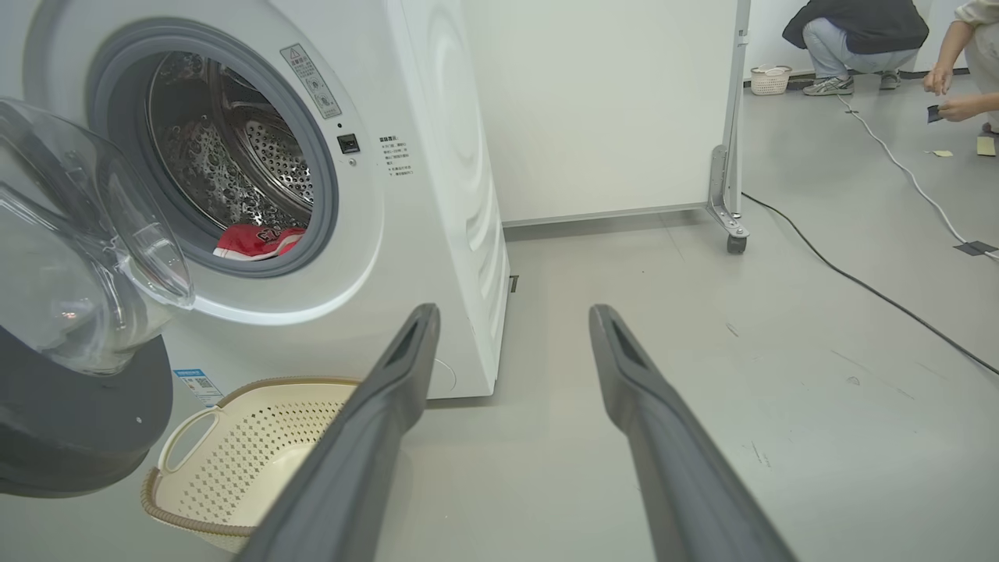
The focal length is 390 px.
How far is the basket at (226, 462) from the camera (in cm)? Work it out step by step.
Physical span ~ 25.2 cm
Edge pixels: (180, 528), (286, 379)
Span in the image = sqrt((286 - 180)**2 + (528 - 379)**2) = 183 px
Distance = focal length * physical span / span in the image = 390 * 25.2 / 183 = 53.7 cm
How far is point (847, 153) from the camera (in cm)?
142.3
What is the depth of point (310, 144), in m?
0.460
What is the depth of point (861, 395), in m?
0.600
